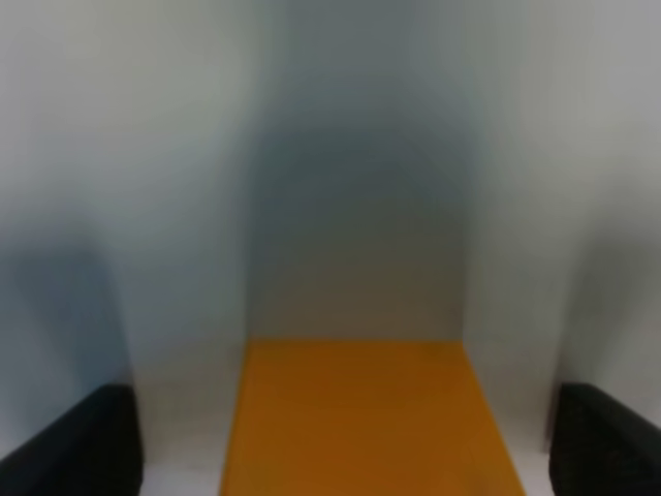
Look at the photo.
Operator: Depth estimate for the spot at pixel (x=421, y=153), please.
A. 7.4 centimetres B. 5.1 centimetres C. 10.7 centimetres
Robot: C
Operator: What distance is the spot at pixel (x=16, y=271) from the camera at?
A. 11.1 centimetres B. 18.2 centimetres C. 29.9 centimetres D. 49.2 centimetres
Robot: A
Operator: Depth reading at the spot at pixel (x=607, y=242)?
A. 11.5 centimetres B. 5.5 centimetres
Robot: A
